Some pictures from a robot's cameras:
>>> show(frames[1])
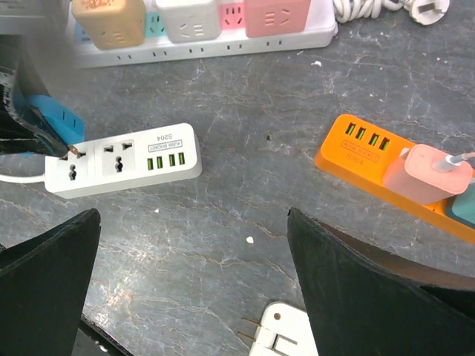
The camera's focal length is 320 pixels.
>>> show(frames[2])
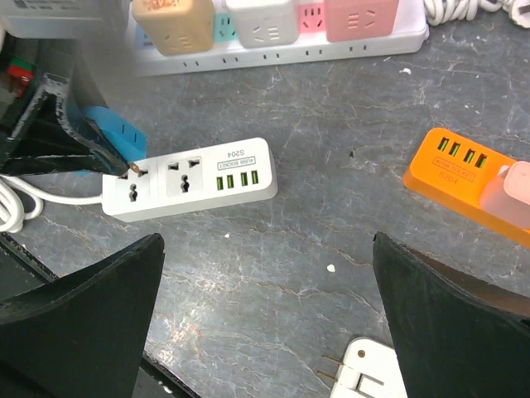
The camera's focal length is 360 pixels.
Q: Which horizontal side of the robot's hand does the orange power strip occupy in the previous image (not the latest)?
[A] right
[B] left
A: [A]
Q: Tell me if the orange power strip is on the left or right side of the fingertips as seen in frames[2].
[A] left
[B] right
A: [B]
